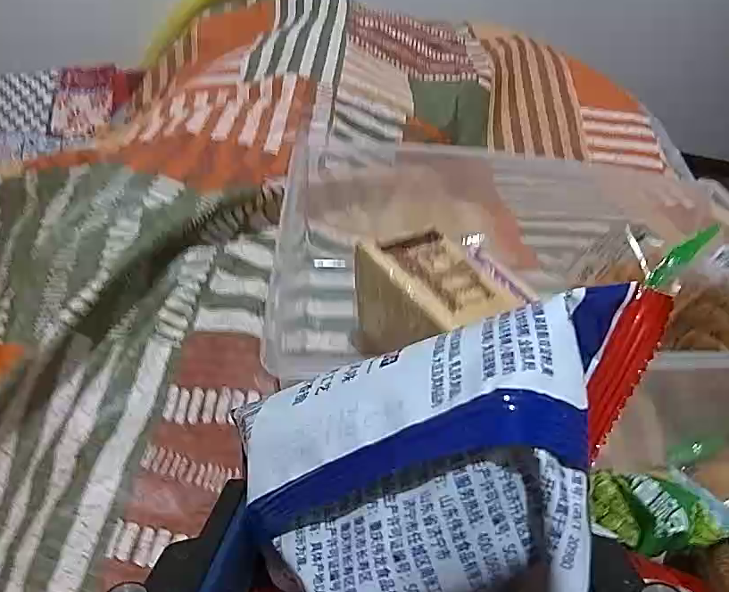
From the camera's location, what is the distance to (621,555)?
0.079m

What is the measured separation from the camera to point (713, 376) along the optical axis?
0.530 feet

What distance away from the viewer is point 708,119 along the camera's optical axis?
1.817 meters

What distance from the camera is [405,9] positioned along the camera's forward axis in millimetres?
1426

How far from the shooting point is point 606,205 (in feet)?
0.948

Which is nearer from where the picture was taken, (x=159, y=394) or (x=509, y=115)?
(x=159, y=394)

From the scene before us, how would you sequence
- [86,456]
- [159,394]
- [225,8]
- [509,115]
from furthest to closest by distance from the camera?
[225,8], [509,115], [159,394], [86,456]

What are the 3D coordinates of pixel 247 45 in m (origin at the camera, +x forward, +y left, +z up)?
(0.583, 0.138, 0.293)

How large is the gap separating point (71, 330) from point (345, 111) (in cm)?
35.5

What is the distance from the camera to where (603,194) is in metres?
0.286

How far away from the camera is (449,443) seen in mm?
80

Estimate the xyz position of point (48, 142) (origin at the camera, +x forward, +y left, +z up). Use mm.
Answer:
(772, 519, 263)

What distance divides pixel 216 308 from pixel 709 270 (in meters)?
0.235

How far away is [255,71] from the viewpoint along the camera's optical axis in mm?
528

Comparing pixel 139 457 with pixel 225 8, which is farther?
pixel 225 8

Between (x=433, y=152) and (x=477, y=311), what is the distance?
0.352ft

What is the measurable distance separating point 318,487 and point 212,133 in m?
0.425

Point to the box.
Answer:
[297, 274]
